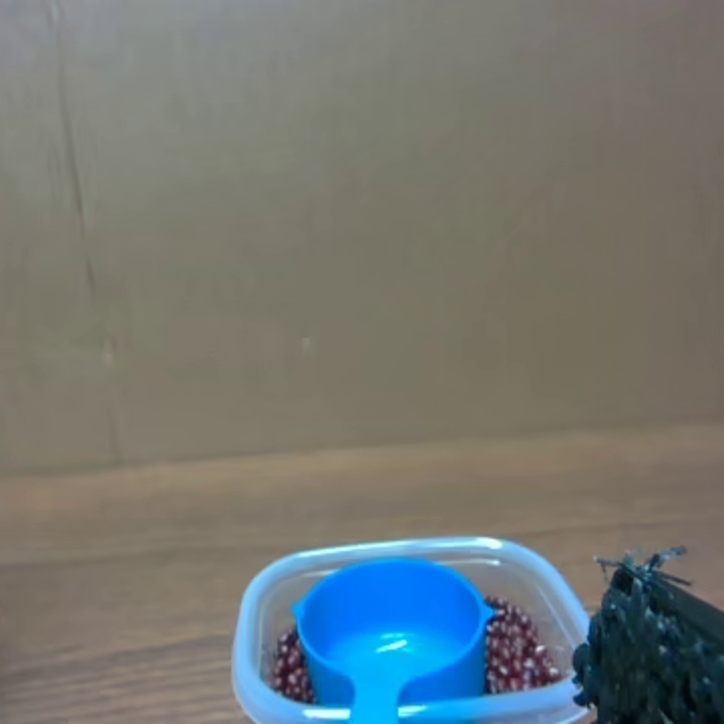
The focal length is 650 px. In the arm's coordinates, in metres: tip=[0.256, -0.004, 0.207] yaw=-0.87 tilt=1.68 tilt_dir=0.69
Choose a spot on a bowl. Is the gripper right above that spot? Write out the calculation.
Bowl: at (505, 570)
Spot straight below the gripper: below the image
Error right in the image ≈ 0.099 m
Error up in the image ≈ 0.210 m
Image right, in the arm's axes = (cos(yaw), sin(yaw)) = (cos(-0.87), sin(-0.87)) = (0.645, -0.764)
Image up, in the arm's axes = (-sin(yaw), cos(yaw)) = (0.764, 0.645)
Move = error right × image right + error up × image up = 0.099 × (0.645, -0.764) + 0.210 × (0.764, 0.645) = (0.224, 0.060) m
Target = tip + move = (0.256, -0.004) + (0.224, 0.060) = (0.480, 0.056) m
Length of the move = √(0.224² + 0.060²) = 0.232 m
Lined up (within 0.02 m)? 0.232 ≥ 0.02, so no
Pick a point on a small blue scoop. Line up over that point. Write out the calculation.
Small blue scoop: at (395, 616)
Spot straight below the gripper: below the image
Error right in the image ≈ 0.039 m
Error up in the image ≈ 0.205 m
Image right, in the arm's axes = (cos(yaw), sin(yaw)) = (cos(-0.87), sin(-0.87)) = (0.645, -0.764)
Image up, in the arm's axes = (-sin(yaw), cos(yaw)) = (0.764, 0.645)
Move = error right × image right + error up × image up = 0.039 × (0.645, -0.764) + 0.205 × (0.764, 0.645) = (0.182, 0.102) m
Target = tip + move = (0.256, -0.004) + (0.182, 0.102) = (0.438, 0.098) m
Length of the move = √(0.182² + 0.102²) = 0.209 m
Lined up already (within 0.02 m)? 0.209 ≥ 0.02, so no
